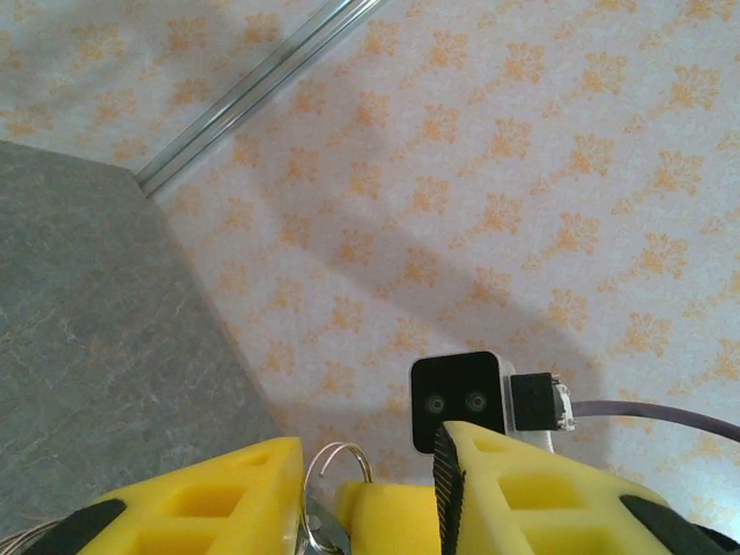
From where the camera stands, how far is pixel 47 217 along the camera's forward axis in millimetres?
492

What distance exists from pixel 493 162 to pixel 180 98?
1.379 feet

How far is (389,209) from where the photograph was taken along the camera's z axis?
2.016ft

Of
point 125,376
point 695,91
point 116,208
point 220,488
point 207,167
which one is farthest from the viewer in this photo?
point 207,167

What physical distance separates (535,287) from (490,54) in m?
0.297

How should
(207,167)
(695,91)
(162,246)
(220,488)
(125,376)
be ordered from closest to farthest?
(220,488)
(125,376)
(695,91)
(162,246)
(207,167)

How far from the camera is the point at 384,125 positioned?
611 mm

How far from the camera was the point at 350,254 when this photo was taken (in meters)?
0.633

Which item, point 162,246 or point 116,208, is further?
point 162,246

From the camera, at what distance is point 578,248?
0.550 metres

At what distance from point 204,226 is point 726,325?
696 mm

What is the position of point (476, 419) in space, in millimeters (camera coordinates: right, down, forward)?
(46, 58, 186)

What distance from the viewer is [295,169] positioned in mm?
651

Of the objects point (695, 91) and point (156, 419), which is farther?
point (695, 91)

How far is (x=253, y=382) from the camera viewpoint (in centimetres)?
68.5

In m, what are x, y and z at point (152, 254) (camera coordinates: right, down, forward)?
(-0.285, -0.032, 0.607)

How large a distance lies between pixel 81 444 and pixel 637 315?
59.3cm

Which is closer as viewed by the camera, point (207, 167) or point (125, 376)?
point (125, 376)

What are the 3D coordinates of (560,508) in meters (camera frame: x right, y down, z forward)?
(0.029, 0.035, 0.068)

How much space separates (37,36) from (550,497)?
0.556 m

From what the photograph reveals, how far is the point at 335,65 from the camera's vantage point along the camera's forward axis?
2.052 ft

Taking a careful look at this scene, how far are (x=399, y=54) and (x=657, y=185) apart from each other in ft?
1.171

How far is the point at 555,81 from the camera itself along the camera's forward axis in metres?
0.548
